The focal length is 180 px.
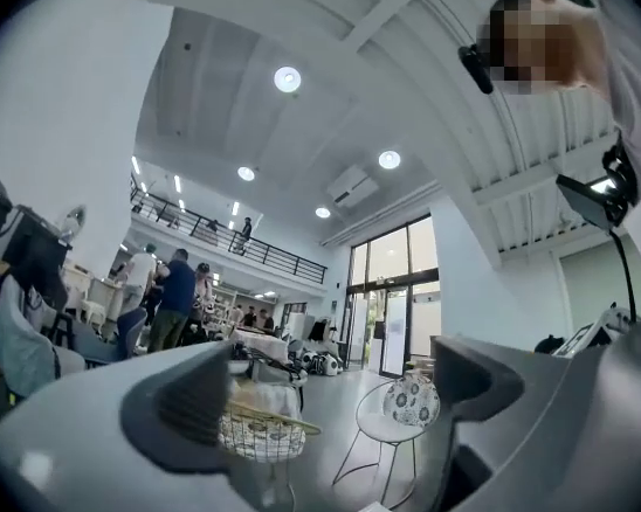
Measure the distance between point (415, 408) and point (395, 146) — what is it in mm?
5227

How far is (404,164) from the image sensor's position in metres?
4.379

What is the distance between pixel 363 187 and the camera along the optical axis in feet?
16.522

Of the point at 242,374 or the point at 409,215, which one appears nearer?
the point at 242,374

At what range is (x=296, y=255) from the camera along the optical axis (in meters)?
7.013

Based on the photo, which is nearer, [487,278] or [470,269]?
[487,278]

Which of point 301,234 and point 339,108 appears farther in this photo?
point 301,234

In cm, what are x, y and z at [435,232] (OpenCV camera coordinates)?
(282.2, -59.3, 382.8)

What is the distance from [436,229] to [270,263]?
211.40 inches

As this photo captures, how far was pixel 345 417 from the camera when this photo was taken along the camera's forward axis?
161.5 cm

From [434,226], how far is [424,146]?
349.0 centimetres

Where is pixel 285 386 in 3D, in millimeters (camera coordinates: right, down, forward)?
(-205, 744, 872)

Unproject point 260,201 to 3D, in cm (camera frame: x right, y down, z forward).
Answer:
(-231.3, -207.5, 646.6)

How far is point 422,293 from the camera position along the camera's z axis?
396.4 cm

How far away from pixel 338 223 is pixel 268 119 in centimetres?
456.4

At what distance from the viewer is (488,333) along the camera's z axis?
217.5 centimetres

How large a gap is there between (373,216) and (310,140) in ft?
9.713

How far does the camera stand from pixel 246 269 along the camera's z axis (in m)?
5.603

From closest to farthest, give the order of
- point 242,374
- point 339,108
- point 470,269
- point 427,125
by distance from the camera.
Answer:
point 242,374
point 427,125
point 470,269
point 339,108

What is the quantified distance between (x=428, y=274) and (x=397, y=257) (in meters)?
1.227

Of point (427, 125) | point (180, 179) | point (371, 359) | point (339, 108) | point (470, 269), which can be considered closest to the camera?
point (427, 125)

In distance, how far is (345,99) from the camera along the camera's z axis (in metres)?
3.345

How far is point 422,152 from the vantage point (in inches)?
44.83
